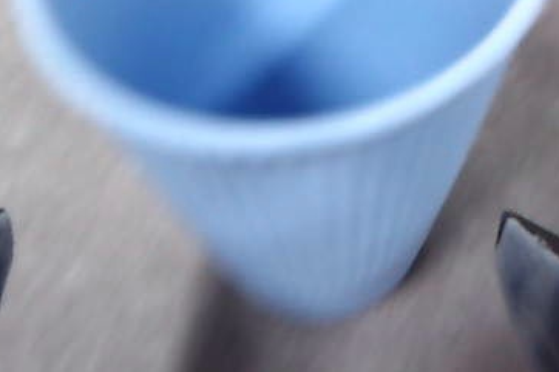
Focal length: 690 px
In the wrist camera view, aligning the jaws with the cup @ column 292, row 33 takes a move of 8 mm to the right and 26 mm up.
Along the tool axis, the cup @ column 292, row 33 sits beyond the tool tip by 43 mm.
